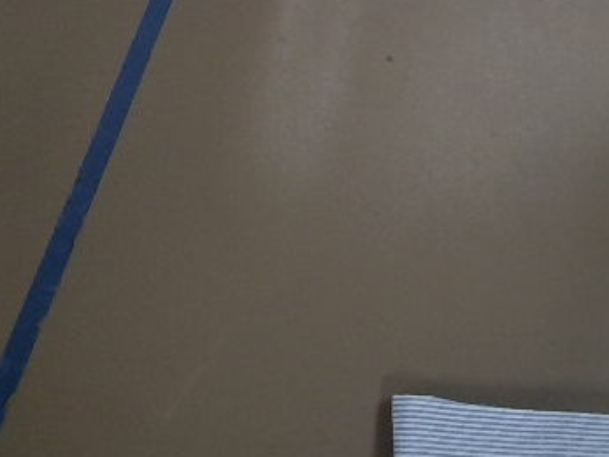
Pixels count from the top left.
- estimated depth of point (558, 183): 44.7 centimetres
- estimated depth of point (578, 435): 41.2 centimetres
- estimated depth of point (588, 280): 43.8 centimetres
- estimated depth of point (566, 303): 43.0 centimetres
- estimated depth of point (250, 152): 39.3 centimetres
